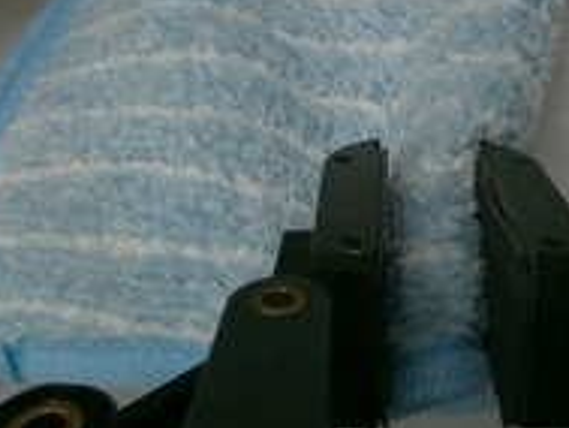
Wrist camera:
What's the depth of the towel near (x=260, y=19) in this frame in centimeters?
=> 15.0cm
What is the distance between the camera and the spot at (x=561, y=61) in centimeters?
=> 12.6cm
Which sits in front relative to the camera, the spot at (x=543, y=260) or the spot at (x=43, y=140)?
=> the spot at (x=543, y=260)
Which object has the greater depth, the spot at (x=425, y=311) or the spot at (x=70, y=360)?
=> the spot at (x=70, y=360)
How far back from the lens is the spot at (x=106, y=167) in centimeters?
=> 14.4cm
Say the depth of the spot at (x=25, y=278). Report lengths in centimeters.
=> 14.2cm
